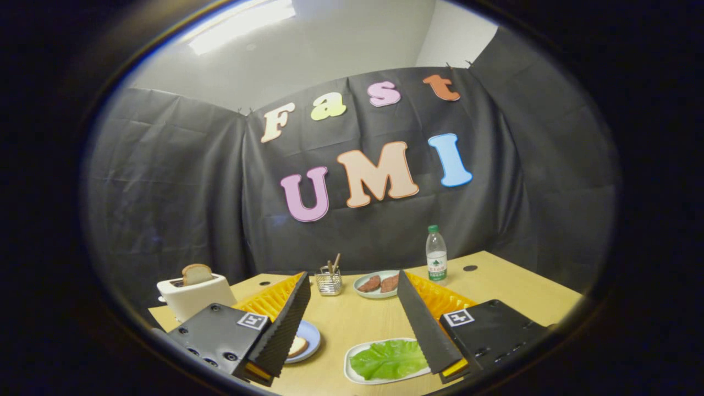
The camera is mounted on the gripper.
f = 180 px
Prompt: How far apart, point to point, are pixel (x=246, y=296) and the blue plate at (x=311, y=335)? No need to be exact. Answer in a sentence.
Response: The distance separating pixel (x=246, y=296) and the blue plate at (x=311, y=335) is roughly 0.46 meters.

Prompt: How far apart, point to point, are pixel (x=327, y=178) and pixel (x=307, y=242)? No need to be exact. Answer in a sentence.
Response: The distance separating pixel (x=327, y=178) and pixel (x=307, y=242) is roughly 0.42 meters.

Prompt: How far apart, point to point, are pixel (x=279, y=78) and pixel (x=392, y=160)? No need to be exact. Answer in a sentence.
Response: The distance separating pixel (x=279, y=78) and pixel (x=392, y=160) is roughly 1.25 meters.

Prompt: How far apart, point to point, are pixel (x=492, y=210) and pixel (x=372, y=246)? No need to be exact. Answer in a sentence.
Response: The distance separating pixel (x=492, y=210) and pixel (x=372, y=246) is roughly 0.63 meters.

